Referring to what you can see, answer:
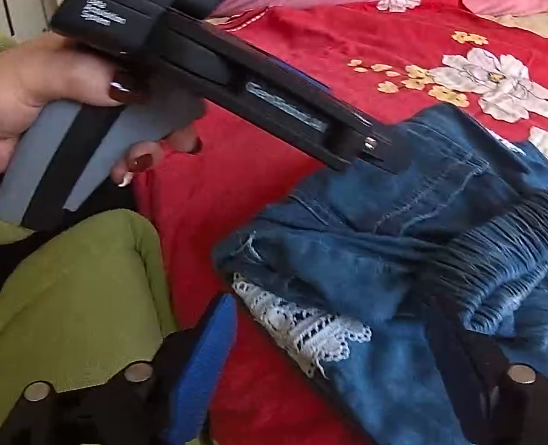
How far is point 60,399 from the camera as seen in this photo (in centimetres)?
7.4

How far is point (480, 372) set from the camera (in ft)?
0.23

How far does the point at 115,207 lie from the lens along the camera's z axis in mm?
279

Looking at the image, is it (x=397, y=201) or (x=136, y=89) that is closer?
(x=136, y=89)

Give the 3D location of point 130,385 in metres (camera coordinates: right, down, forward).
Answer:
(-0.035, 0.038, 0.077)

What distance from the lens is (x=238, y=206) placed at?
0.848 feet

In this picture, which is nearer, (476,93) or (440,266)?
(440,266)

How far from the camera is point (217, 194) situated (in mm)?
268

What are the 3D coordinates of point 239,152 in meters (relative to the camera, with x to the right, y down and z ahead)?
(-0.028, -0.055, 0.295)

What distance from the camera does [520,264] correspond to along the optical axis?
13.6cm

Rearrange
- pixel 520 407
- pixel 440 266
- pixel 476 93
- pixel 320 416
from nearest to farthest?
pixel 520 407 < pixel 440 266 < pixel 320 416 < pixel 476 93

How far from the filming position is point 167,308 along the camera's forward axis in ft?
0.81

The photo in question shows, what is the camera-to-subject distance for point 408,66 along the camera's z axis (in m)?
0.38

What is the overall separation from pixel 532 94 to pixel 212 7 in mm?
380

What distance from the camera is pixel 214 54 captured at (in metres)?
0.12

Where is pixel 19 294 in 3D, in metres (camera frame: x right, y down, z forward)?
(-0.157, 0.045, 0.186)

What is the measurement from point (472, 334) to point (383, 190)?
116 millimetres

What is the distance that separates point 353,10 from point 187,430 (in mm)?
571

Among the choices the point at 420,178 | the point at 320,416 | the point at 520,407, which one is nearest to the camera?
the point at 520,407

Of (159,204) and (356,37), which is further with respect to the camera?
(356,37)

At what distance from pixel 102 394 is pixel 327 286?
0.338 ft

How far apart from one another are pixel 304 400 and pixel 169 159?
0.21 meters

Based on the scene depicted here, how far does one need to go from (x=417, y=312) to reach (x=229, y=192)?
164mm
